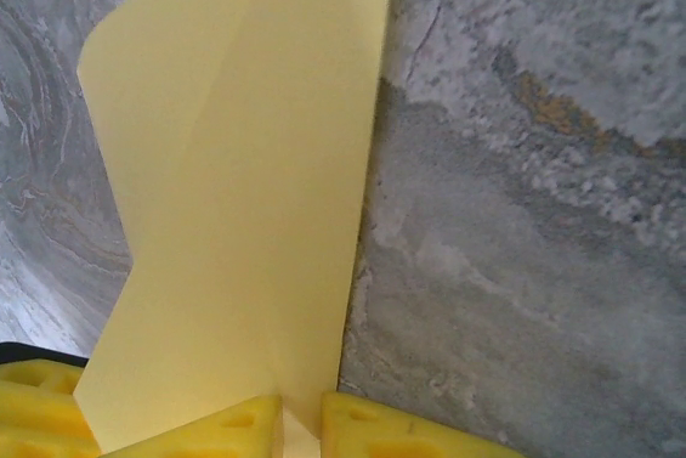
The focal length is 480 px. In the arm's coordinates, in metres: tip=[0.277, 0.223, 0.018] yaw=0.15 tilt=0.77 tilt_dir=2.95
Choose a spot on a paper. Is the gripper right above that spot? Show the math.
Paper: at (231, 78)
Going straight down, the gripper lands at: (304, 415)
Error right in the picture: about -0.012 m
Error up in the picture: about 0.065 m
Picture right, in the arm's axes = (cos(yaw), sin(yaw)) = (cos(0.15), sin(0.15)) = (0.989, 0.149)
Picture up, in the arm's axes = (-sin(yaw), cos(yaw)) = (-0.149, 0.989)
Move = error right * picture right + error up * picture up = -0.012 * (0.989, 0.149) + 0.065 * (-0.149, 0.989) = (-0.022, 0.062) m
Target = tip + move = (0.277, 0.223) + (-0.022, 0.062) = (0.255, 0.285) m
Length of the move = sqrt((-0.022)^2 + 0.062^2) = 0.066 m
Lined up (within 0.02 m)? 0.066 >= 0.02, so no
